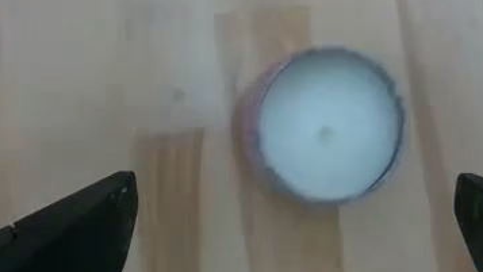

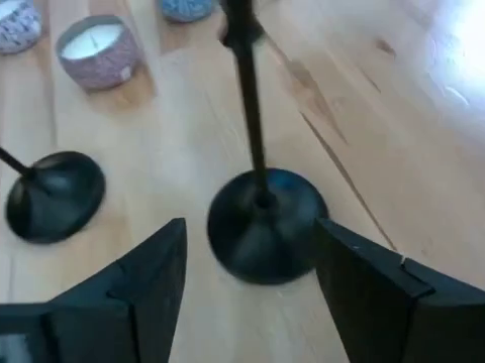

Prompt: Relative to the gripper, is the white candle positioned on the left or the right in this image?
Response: left

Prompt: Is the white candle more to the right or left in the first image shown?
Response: right

